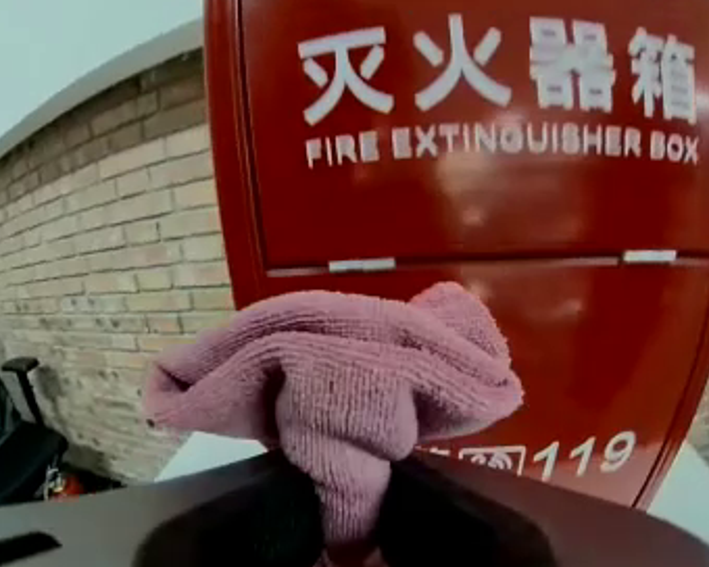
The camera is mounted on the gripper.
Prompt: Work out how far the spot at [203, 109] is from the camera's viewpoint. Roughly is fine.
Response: 58 cm.

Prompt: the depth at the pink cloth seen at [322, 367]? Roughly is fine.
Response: 7 cm.

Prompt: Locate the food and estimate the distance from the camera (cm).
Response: Food not found.

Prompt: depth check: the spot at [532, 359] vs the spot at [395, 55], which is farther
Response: The spot at [532, 359].

